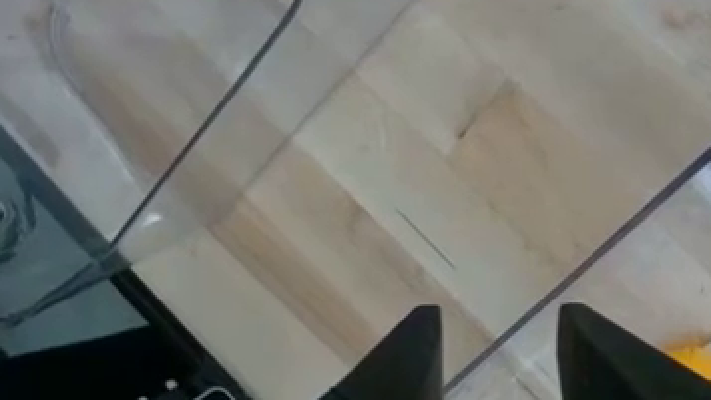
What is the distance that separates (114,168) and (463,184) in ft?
0.692

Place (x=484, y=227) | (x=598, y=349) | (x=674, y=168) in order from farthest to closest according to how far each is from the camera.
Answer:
1. (x=484, y=227)
2. (x=674, y=168)
3. (x=598, y=349)

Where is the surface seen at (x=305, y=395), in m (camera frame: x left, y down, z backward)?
(0.026, 0.104, -0.348)

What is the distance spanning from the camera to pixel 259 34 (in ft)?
1.018

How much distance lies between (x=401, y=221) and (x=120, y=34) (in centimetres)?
18.2

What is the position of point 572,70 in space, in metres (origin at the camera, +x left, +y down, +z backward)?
(-0.081, -0.049, -0.237)

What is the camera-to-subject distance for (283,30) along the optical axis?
30.3 cm

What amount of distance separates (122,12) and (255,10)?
8.6cm

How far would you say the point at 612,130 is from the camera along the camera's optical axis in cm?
23.3

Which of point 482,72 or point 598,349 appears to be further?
point 482,72

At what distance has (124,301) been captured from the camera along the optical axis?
1.317ft

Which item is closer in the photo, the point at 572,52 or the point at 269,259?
the point at 572,52

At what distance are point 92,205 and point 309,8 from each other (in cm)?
19.2

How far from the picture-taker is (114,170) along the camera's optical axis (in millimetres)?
385

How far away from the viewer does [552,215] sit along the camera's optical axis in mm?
253

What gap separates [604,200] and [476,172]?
0.054 metres

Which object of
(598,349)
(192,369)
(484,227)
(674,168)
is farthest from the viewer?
(192,369)

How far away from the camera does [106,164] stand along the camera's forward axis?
388 millimetres

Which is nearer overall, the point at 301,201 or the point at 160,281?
the point at 301,201

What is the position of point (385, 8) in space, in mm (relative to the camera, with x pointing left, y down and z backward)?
(-13, -79, -273)

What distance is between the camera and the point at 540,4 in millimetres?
238

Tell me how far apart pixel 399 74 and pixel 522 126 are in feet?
0.191

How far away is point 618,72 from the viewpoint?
22.8 cm
